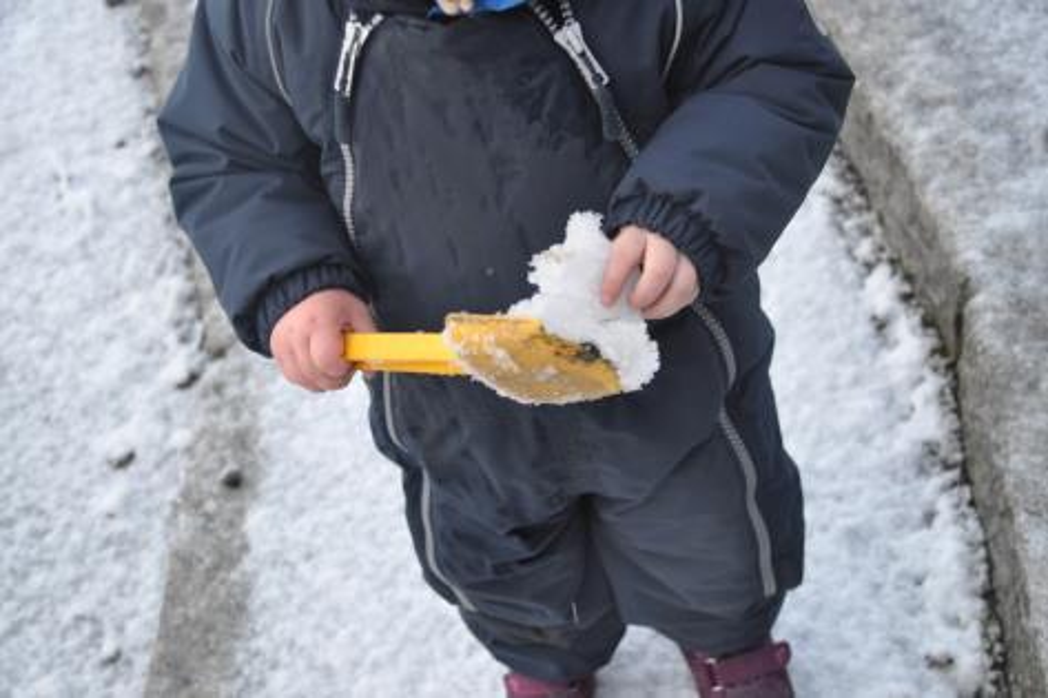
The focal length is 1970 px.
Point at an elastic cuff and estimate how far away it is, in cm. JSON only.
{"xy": [672, 229], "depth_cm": 118.1}
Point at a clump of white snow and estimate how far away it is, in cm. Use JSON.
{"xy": [583, 302], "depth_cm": 116.9}
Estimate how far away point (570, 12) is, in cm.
119.1
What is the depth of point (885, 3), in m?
1.900
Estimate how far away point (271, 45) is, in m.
1.255
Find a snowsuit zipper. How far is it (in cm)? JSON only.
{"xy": [741, 450], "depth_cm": 135.1}
